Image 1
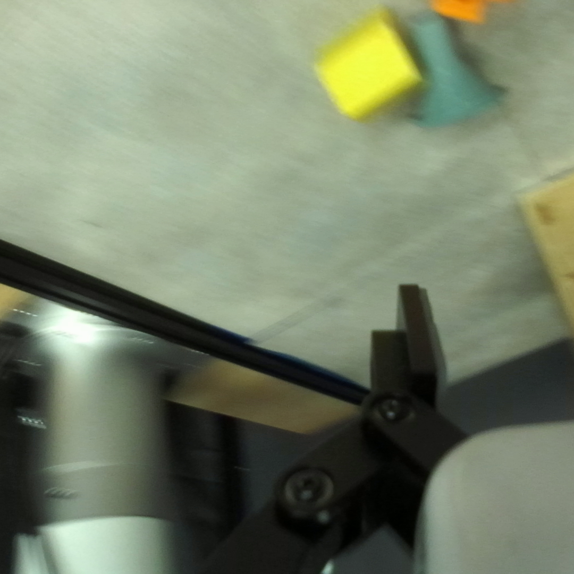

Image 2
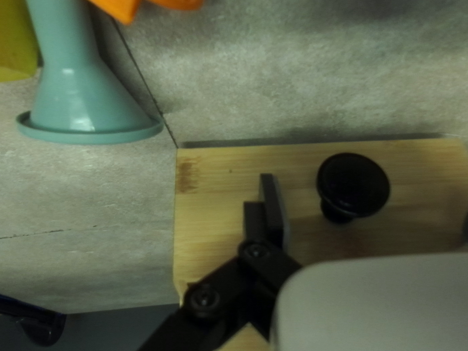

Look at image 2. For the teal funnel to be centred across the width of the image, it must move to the right.
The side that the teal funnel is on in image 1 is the right.
